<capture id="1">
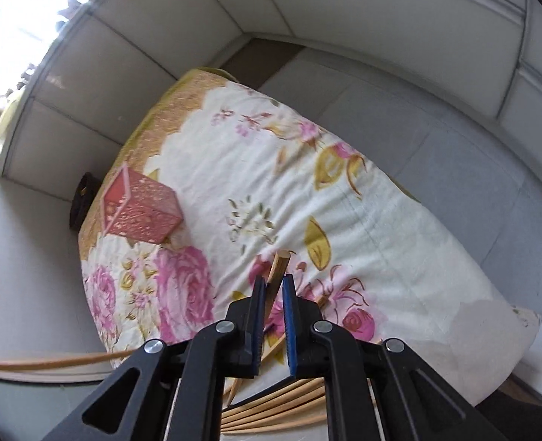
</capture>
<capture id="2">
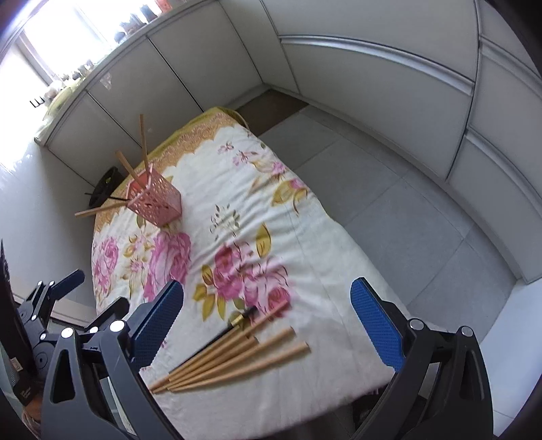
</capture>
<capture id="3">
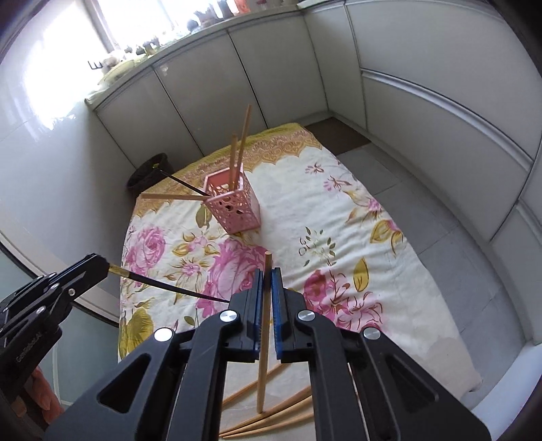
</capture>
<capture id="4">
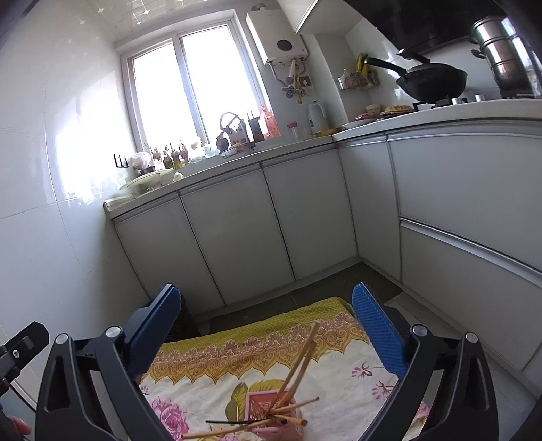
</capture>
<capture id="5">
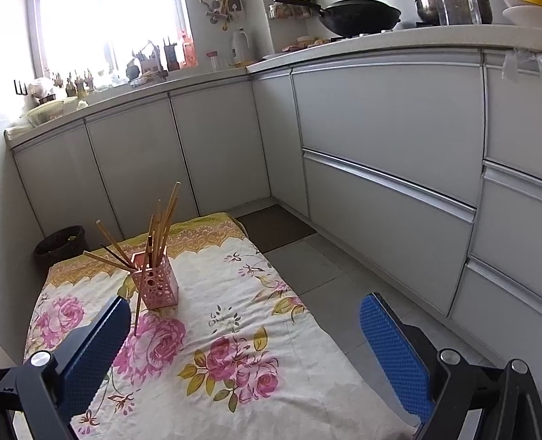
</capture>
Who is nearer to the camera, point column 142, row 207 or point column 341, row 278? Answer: point column 341, row 278
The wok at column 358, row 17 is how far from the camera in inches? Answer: about 30.9 in
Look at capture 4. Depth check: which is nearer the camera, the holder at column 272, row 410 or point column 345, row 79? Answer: the holder at column 272, row 410
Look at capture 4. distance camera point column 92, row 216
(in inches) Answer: about 28.0 in
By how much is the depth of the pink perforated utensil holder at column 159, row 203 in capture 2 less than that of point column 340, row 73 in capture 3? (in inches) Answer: 16.2 in
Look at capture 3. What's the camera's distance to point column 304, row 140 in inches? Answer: about 20.6 in
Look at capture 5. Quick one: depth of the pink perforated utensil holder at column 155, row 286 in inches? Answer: about 20.3 in
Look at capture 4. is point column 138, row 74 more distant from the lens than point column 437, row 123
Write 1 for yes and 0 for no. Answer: 1
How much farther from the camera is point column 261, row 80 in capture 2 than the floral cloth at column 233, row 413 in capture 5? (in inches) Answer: 29.1 in
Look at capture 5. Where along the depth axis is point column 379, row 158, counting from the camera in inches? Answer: about 29.0 in
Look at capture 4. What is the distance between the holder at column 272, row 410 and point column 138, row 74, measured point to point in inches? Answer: about 87.6 in
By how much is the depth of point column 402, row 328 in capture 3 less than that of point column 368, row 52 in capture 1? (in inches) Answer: 11.9 in
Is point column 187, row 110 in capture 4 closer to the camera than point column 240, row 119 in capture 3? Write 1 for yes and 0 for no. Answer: 0
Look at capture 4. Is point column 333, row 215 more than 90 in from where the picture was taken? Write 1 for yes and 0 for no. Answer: 0
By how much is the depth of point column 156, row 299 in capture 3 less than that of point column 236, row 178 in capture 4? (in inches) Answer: 23.5 in
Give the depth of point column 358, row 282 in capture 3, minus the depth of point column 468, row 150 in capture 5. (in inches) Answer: -8.1 in
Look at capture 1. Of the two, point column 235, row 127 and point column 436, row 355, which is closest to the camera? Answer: point column 436, row 355
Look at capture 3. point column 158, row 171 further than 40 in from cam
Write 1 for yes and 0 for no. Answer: 0
